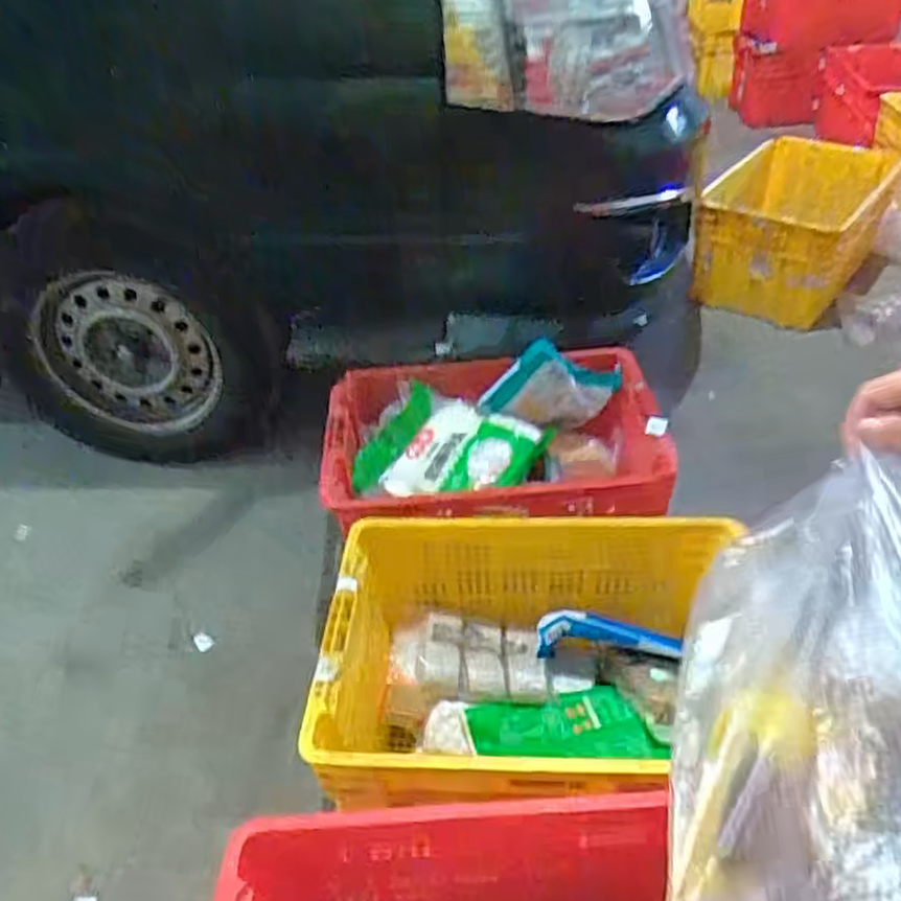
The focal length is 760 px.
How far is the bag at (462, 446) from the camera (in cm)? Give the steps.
Edge pixels: (363, 443), (548, 441)
Real span: about 35.5 cm
Span in pixels = sqrt((548 - 363)^2 + (443 - 441)^2) = 185 px
Depth = focal length * real span / span in pixels = 760 * 35.5 / 185 = 145.8 cm
